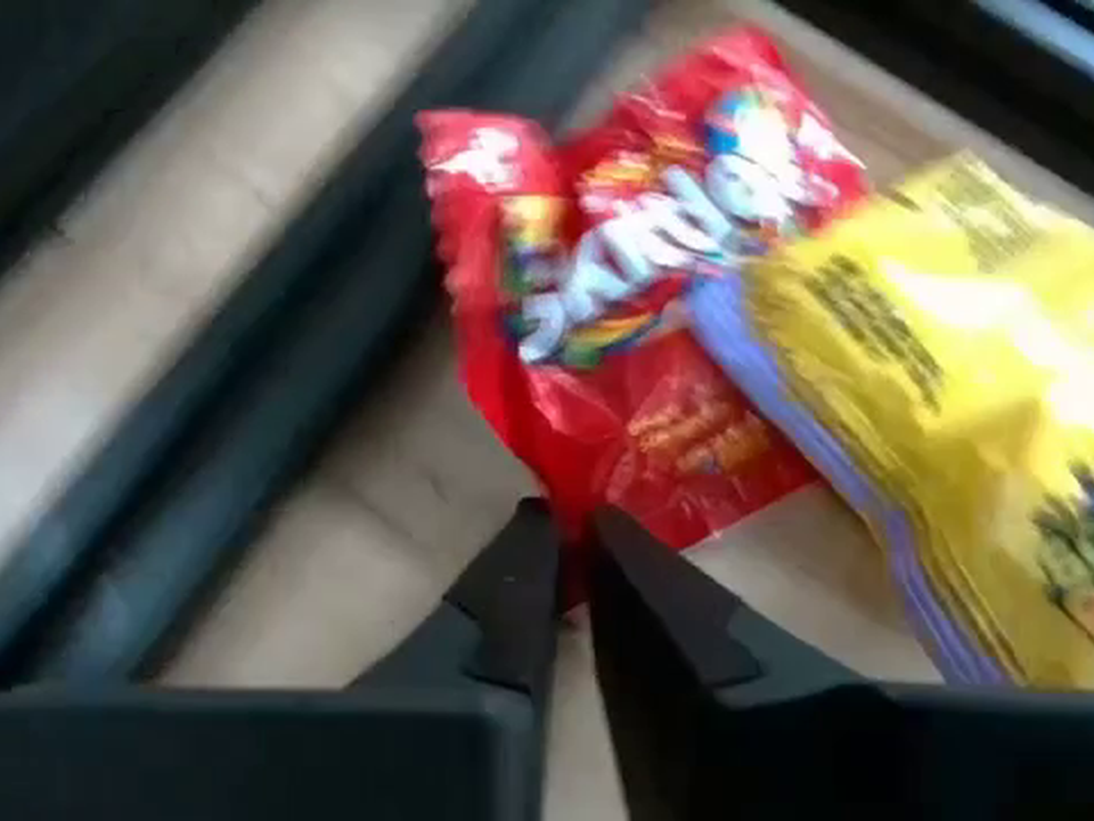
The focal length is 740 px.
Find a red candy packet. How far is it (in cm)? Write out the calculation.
Pixel: (577, 247)
Opposite edges: (614, 107), (694, 542)
Size in the image = √((694 - 614)² + (542 - 107)²) = 442 px
Physical size ≈ 6.4 cm
Distance from the camera = focal length · physical size / size in the image = 740 · 6.4 / 442 = 10.7 cm
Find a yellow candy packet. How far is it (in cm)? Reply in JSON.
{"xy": [962, 331], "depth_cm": 9.1}
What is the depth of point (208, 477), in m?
0.09
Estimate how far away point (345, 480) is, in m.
0.10
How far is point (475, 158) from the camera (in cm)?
9.9
